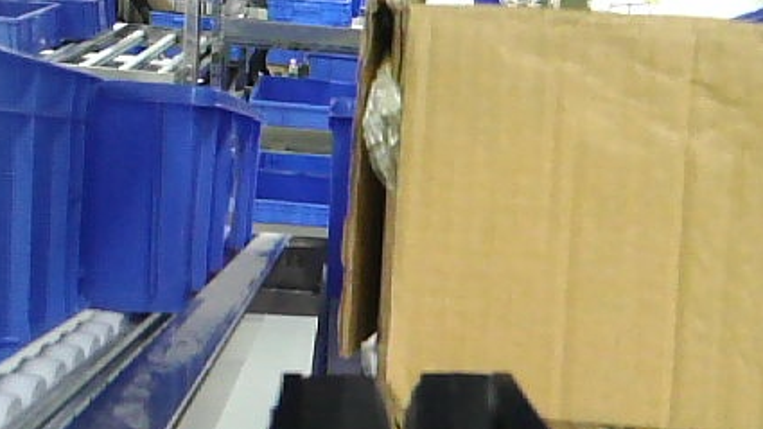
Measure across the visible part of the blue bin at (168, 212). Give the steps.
True span ≈ 16.2 cm
Edges: (162, 311), (177, 86)
Span in the image = √((177 - 162)² + (311 - 86)²) = 225 px
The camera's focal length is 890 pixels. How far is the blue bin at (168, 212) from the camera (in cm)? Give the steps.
Depth = focal length × true span / span in the image = 890 × 16.2 / 225 = 64.1 cm
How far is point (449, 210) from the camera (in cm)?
33.0
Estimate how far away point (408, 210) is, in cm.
33.1
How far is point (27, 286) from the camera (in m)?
0.482
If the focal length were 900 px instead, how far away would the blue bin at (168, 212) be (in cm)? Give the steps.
Depth = focal length × true span / span in the image = 900 × 16.2 / 225 = 64.8 cm
